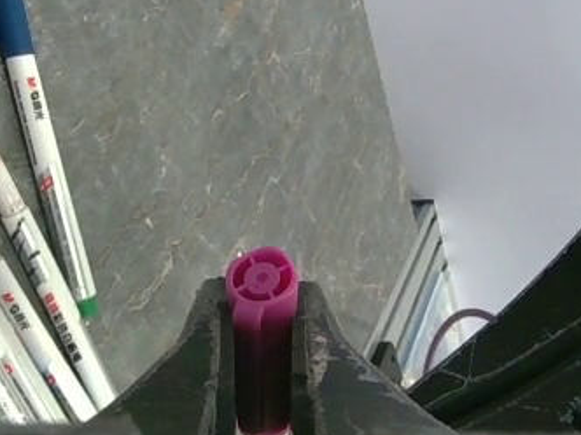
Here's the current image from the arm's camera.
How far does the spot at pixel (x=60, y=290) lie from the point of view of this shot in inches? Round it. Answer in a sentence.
It's roughly 10 in from the lens.

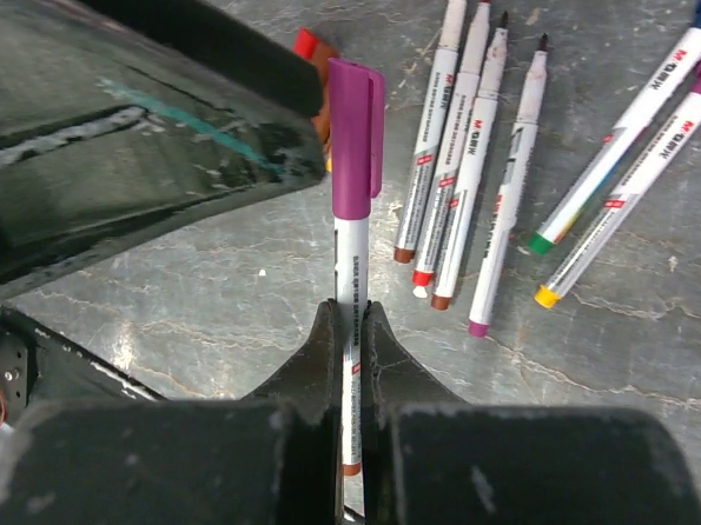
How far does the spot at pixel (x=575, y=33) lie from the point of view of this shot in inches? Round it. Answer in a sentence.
It's roughly 7 in from the lens.

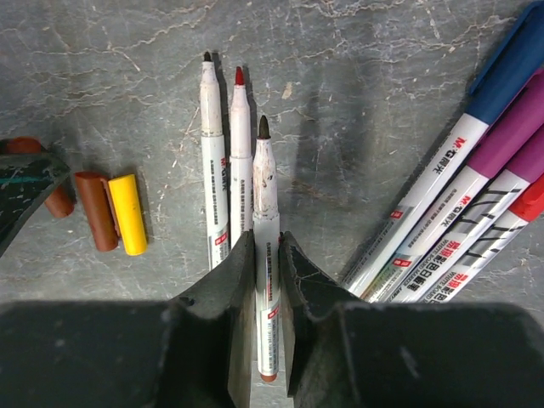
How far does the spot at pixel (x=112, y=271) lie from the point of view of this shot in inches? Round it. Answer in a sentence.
It's roughly 7 in from the lens.

